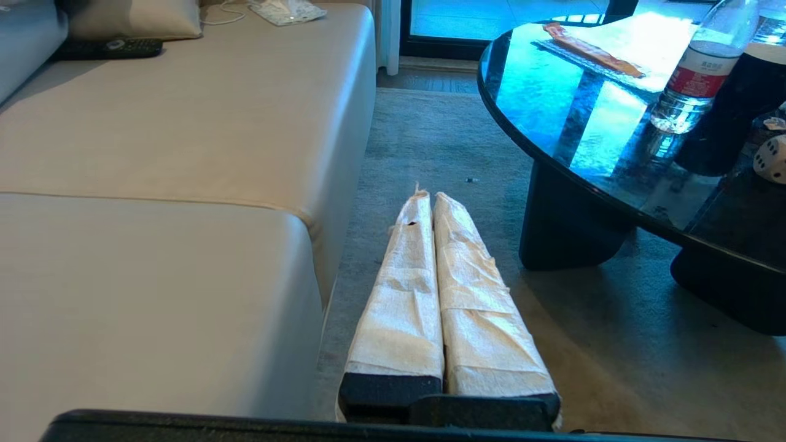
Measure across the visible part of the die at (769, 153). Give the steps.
Real size ~ 5.5 cm
Opposite edges: (769, 139), (769, 180)
Size in pixels = 180 - 139 = 41 px
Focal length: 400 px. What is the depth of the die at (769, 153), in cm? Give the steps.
Depth = focal length * real size / size in pixels = 400 * 5.5 / 41 = 53.7 cm
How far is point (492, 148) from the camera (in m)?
1.347
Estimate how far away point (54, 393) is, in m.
0.303
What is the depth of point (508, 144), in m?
1.368
